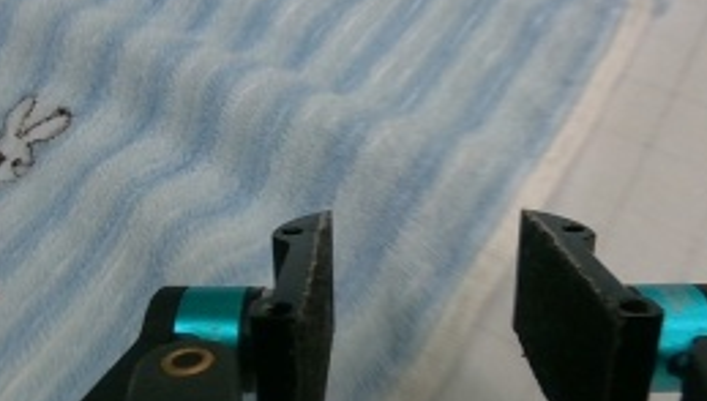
- What's the distance from my viewpoint to pixel (15,260) (centimetres)? Return JSON.
- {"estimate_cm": 14.0}
- What's the distance from my viewpoint to pixel (181,31) (centimetres)? Return JSON.
- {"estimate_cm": 18.9}
- What's the distance from my viewpoint to pixel (307,208) (centimetres)? Return JSON.
- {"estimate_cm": 14.9}
- What's the distance from my viewpoint to pixel (487,377) (centimetres)? Return JSON.
- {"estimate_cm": 12.1}
